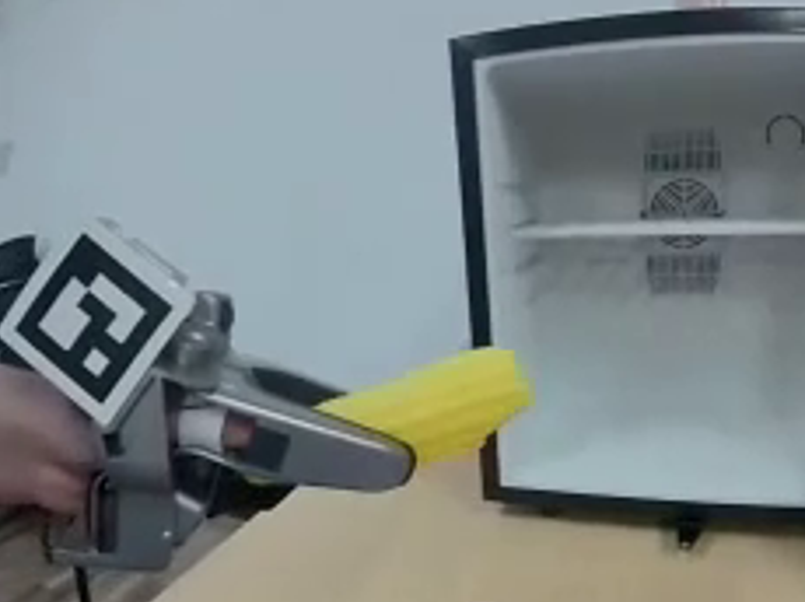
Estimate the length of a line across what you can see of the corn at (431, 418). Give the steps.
True size: about 4.8 cm
Endpoints: (415, 373), (447, 461)
Size in pixels = sqrt((447 - 415)^2 + (461 - 373)^2) = 94 px
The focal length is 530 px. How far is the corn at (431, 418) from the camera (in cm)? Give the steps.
Depth = focal length * true size / size in pixels = 530 * 4.8 / 94 = 27.1 cm
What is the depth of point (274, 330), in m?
1.523
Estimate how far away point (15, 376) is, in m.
0.206
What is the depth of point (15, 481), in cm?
21.0
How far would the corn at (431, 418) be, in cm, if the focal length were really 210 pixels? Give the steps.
Depth = focal length * true size / size in pixels = 210 * 4.8 / 94 = 10.7 cm
